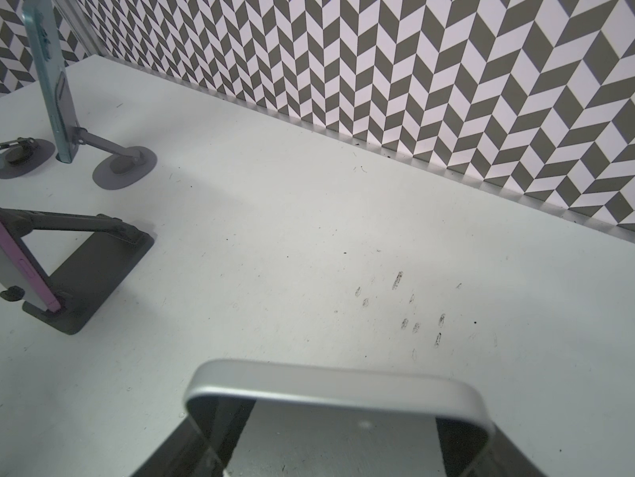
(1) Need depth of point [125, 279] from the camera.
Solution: About 286 mm
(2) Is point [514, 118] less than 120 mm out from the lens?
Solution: No
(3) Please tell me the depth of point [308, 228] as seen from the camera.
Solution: About 308 mm
